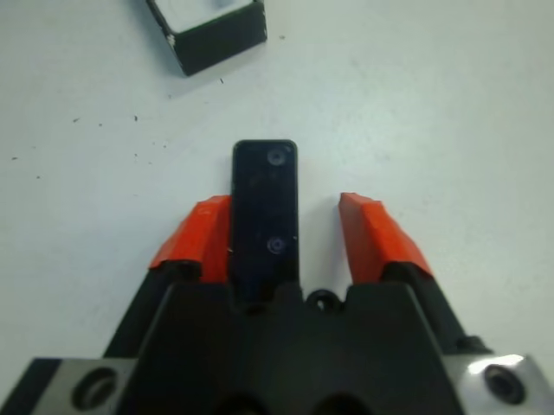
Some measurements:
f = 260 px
> Depth to pixel <511, 377>, please. (Unit: inches) Format: JSON
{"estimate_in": 1.8}
> Depth to pixel <501, 133>, please. (Unit: inches) Format: JSON
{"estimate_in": 4.9}
> Depth to pixel <269, 264>, please. (Unit: inches) Format: JSON
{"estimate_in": 4.2}
> Depth to pixel <271, 48>, please. (Unit: inches) Format: JSON
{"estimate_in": 5.4}
> Depth to pixel <227, 130>, please. (Unit: inches) Format: JSON
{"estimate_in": 5.1}
> Depth to pixel <463, 86>, please. (Unit: inches) Format: JSON
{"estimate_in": 5.1}
> Is pixel <436, 313> nearer than 4 inches to the camera or not? Format: JSON
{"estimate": true}
> Measure the straight-line distance from pixel <227, 130> to pixel <269, 264>. (Unit: inches) Format: JSON
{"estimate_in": 2.8}
